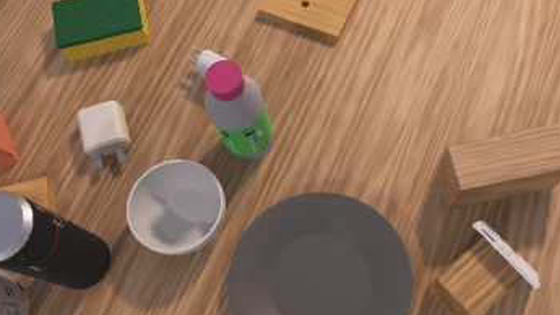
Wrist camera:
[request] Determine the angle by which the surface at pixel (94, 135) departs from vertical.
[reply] Approximately 89°
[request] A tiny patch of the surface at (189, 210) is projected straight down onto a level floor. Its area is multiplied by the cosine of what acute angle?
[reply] Approximately 0°
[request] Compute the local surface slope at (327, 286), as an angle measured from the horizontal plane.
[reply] Approximately 0°
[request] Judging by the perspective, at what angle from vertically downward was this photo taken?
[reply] Approximately 24°
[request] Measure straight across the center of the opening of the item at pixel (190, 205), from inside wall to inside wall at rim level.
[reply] Approximately 3 inches
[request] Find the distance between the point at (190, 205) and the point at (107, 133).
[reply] Approximately 4 inches
